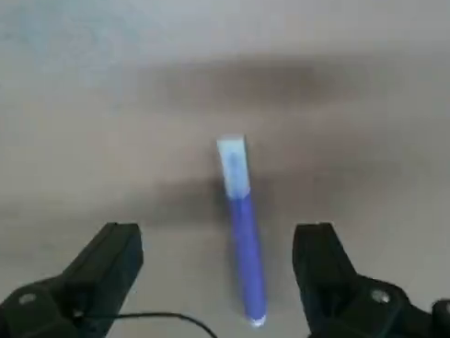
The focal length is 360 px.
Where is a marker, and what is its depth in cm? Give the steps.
Location: (248, 246)
Endpoints: (233, 233), (256, 229)
Size in the image = √((256 − 233)² + (233 − 229)²) = 23 px
True size ≈ 1.6 cm
Distance = focal length × true size / size in the image = 360 × 1.6 / 23 = 25.0 cm
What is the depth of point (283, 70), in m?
0.216
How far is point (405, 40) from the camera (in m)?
0.211
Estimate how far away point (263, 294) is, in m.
0.247
